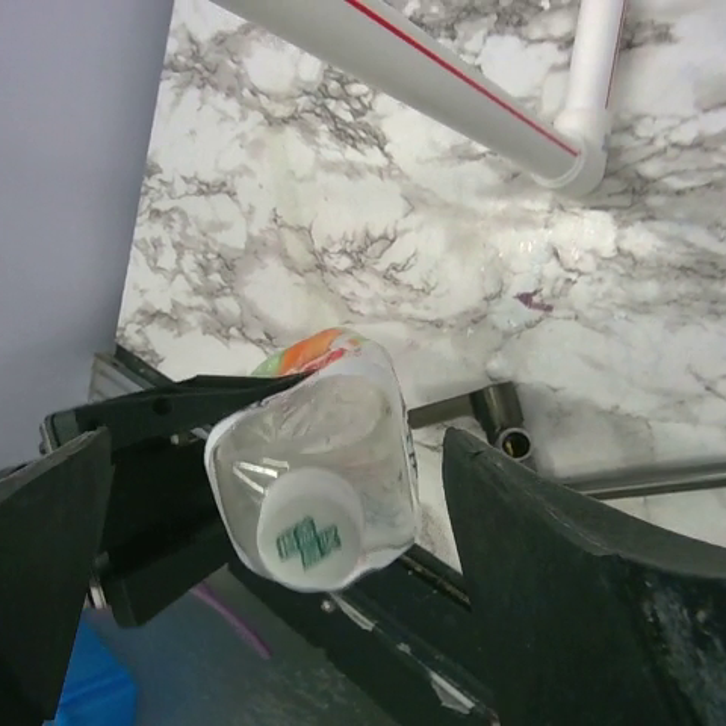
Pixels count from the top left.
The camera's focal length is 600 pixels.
Input: If the photo were rotated 90 degrees clockwise, which would be further left: the white bottle cap at (312,515) or the white pipe at (362,37)?
Output: the white bottle cap
Input: Trimming the image upward from its lower edge, which of the white bottle cap at (312,515) or the white pipe at (362,37) is the last to be trimmed off?
Output: the white pipe
